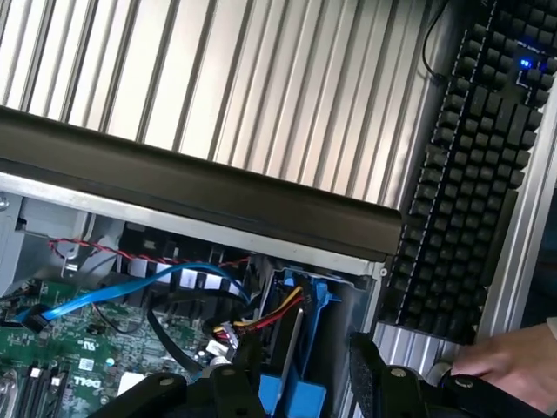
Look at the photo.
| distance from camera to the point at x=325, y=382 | 26.3 cm |
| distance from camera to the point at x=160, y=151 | 21.4 cm |
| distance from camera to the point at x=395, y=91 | 40.0 cm |
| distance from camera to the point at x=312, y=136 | 39.3 cm |
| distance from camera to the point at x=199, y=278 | 28.1 cm |
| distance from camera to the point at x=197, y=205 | 21.0 cm |
